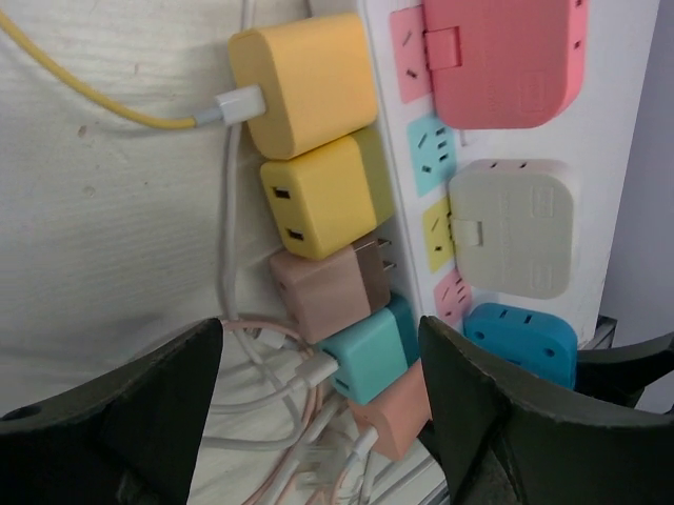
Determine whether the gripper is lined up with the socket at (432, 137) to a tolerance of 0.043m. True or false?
false
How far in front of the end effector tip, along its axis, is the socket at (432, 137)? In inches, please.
3.3
